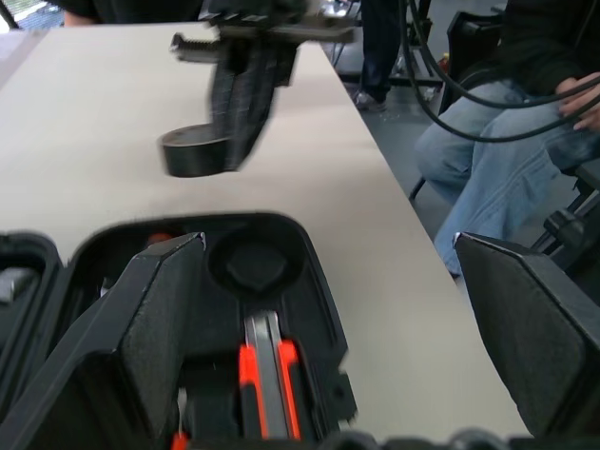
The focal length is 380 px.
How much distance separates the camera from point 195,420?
0.516 feet

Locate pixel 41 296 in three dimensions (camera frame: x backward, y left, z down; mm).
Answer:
(-193, 134, 37)

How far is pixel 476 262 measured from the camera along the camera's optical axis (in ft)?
0.303

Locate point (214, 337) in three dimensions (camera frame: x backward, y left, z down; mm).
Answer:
(-187, 42, 56)

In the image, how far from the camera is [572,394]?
0.062 m

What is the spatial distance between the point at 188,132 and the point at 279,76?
58mm

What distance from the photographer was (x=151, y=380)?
2.66 inches

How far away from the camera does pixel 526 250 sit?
8.0 cm

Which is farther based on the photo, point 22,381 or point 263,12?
point 263,12

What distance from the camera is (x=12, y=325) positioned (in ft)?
0.596

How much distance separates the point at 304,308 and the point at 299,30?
143 millimetres

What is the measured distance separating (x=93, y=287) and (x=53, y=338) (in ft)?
0.124

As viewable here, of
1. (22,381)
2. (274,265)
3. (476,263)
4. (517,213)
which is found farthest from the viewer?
(517,213)

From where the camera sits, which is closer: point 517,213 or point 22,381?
point 22,381

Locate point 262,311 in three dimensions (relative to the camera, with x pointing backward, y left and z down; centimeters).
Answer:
(-20.1, 2.0, 4.6)

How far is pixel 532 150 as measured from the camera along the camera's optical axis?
2.539 feet

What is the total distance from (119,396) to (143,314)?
1.3 cm

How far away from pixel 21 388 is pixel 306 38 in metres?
0.208

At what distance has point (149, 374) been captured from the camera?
0.219 ft

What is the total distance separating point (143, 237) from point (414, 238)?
0.599 ft

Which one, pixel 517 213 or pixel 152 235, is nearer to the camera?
pixel 152 235

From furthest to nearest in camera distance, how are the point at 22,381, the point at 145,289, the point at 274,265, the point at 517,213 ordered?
the point at 517,213 → the point at 274,265 → the point at 22,381 → the point at 145,289

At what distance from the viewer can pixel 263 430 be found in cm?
15.4
